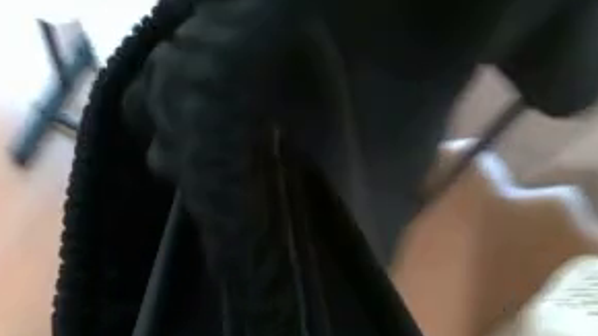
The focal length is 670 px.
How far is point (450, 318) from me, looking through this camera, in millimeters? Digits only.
1341
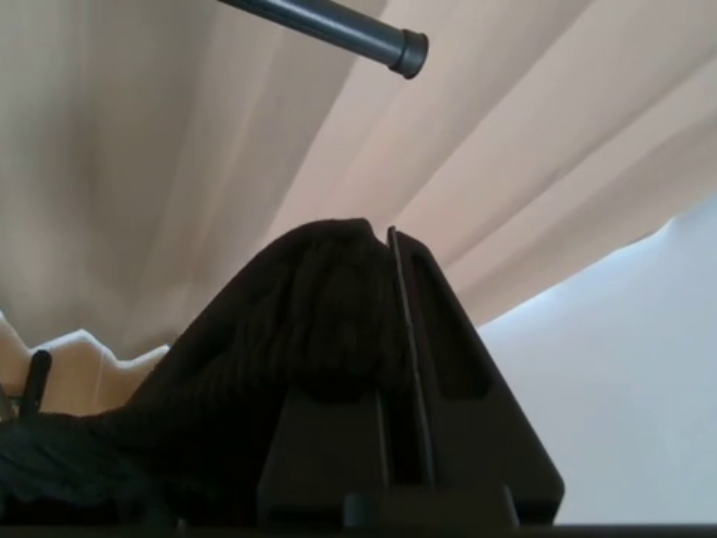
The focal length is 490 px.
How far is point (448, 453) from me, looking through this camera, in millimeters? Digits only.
76
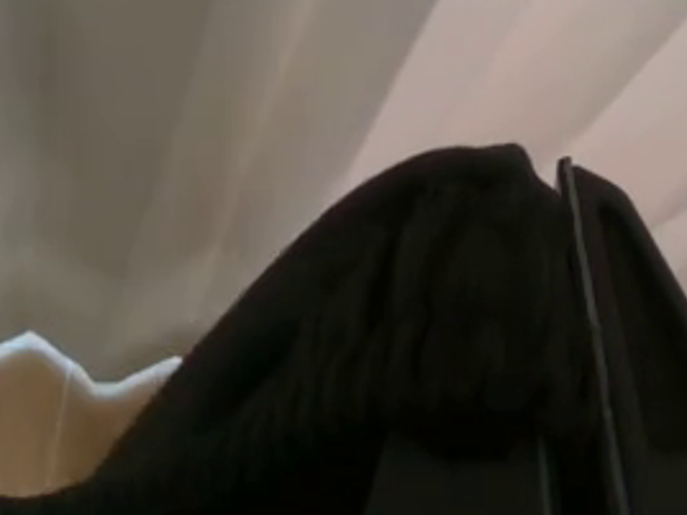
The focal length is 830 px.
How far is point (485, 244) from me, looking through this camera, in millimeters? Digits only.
99
